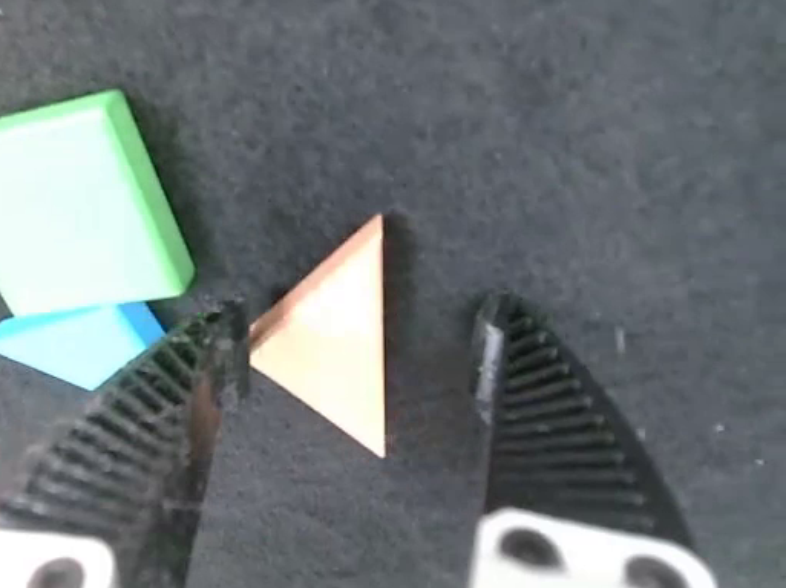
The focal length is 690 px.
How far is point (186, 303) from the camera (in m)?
0.130
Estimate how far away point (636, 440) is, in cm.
9.0
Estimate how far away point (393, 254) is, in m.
0.116
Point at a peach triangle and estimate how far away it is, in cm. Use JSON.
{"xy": [334, 331], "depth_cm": 12.0}
